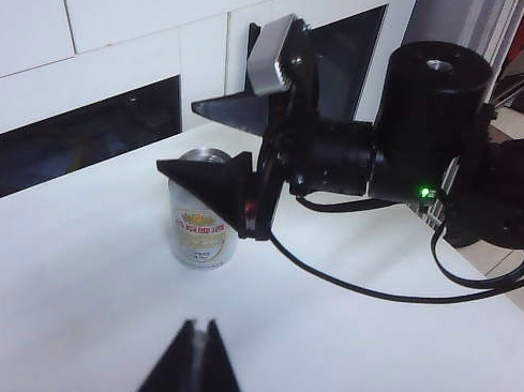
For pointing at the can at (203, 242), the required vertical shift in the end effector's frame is down.
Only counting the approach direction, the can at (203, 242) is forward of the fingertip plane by 28 cm.
